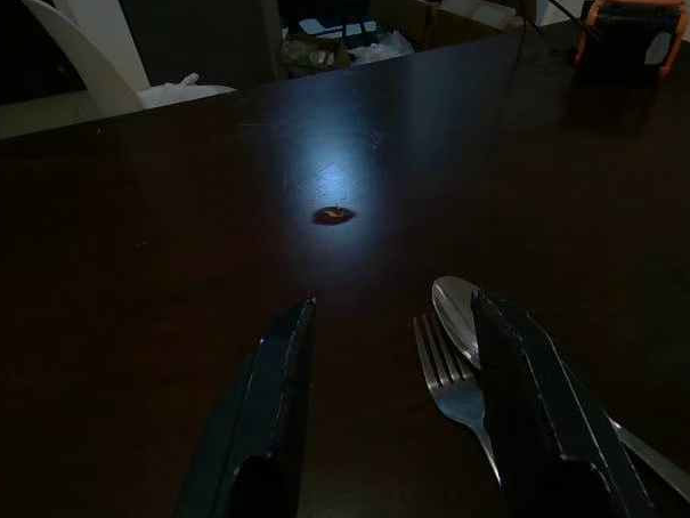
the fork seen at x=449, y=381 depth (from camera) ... 22.4 centimetres
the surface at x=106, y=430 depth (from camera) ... 22.7 centimetres
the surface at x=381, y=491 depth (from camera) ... 19.2 centimetres
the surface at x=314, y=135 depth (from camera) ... 45.1 centimetres
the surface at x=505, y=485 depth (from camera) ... 8.4 centimetres
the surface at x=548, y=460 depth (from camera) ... 6.8 centimetres
